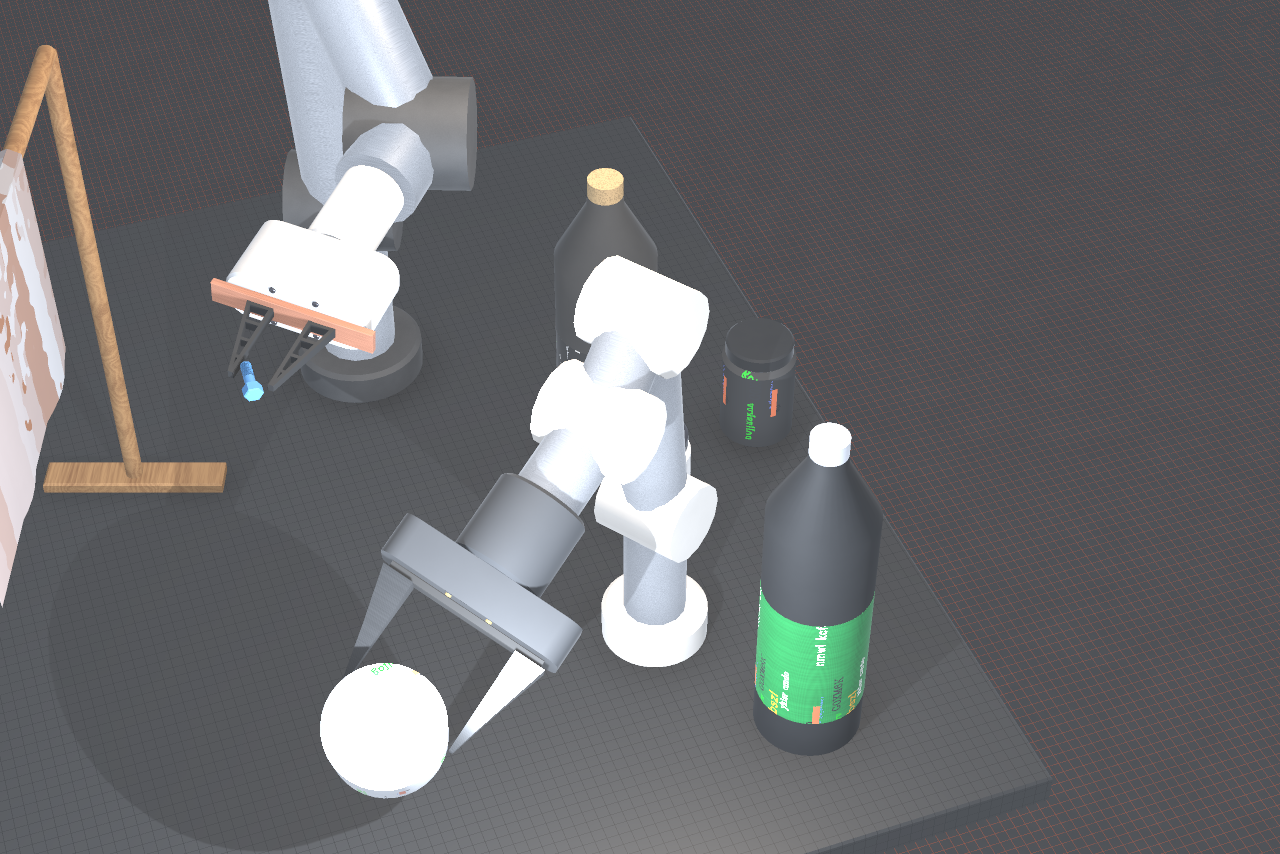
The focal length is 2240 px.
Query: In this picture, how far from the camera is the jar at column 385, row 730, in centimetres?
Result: 151
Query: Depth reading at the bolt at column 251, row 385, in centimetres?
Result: 158
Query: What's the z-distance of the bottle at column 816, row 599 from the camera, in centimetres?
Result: 167
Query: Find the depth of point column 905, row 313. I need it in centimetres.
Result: 347
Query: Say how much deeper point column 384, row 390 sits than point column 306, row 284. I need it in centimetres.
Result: 47
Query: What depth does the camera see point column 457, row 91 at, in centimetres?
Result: 173
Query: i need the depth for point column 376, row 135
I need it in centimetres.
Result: 171
